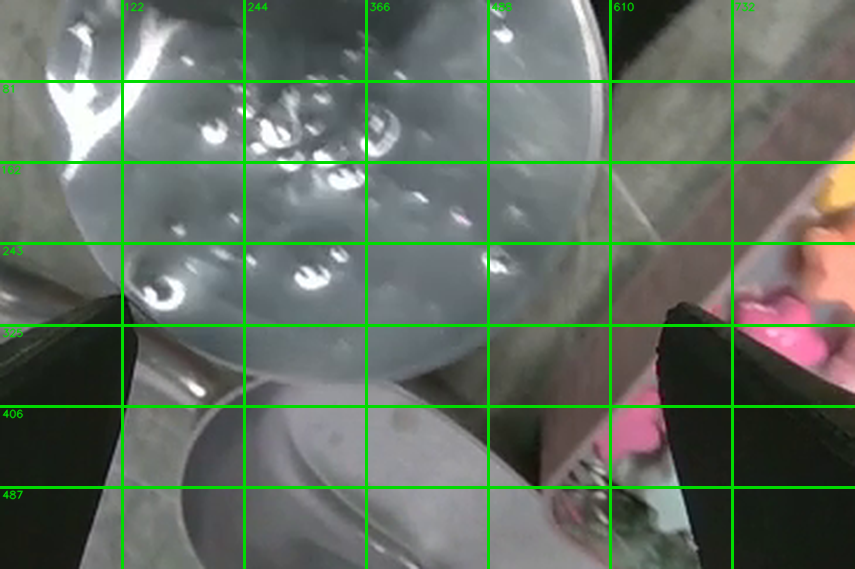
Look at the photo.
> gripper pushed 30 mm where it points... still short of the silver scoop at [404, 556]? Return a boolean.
False
